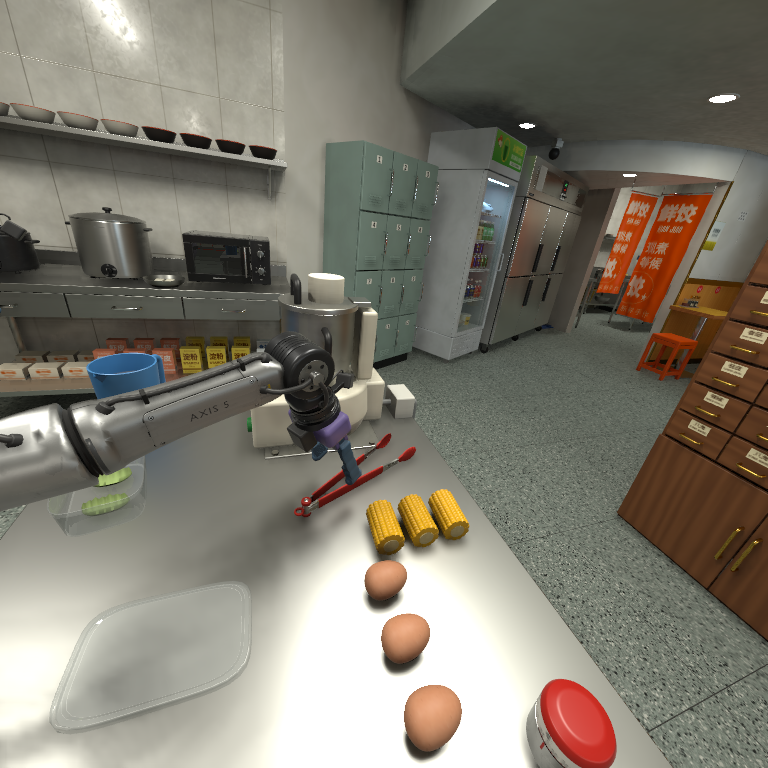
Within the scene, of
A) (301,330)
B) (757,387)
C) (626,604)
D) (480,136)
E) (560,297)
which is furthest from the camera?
(560,297)

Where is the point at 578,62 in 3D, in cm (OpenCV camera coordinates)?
(117.0, -193.4, 202.8)

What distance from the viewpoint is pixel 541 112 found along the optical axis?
2.880 meters

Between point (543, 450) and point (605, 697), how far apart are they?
2033mm

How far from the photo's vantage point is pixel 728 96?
2.206 meters

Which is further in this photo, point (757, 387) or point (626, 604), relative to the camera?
point (626, 604)

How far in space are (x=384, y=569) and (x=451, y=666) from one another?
0.397 ft

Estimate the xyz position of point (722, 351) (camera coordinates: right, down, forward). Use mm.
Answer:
(1315, -126, 1309)

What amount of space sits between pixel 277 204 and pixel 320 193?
362mm

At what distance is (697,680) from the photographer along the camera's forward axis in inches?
43.45

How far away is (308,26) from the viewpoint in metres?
2.037

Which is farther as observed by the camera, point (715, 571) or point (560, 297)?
point (560, 297)

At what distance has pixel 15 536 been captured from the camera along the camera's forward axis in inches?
18.11

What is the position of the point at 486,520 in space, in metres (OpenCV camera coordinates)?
(0.175, 0.233, 0.575)

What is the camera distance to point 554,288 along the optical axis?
4.723 m

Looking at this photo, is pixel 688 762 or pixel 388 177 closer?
pixel 688 762

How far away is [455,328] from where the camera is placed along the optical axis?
10.672 ft

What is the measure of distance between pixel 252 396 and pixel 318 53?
2.758 metres

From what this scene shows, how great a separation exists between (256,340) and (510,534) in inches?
86.75

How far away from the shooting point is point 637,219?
3936mm

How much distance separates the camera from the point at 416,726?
0.303m

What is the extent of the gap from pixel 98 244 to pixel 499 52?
2.531 metres

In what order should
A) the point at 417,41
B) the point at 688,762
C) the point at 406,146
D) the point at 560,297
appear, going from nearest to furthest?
the point at 688,762 → the point at 417,41 → the point at 406,146 → the point at 560,297
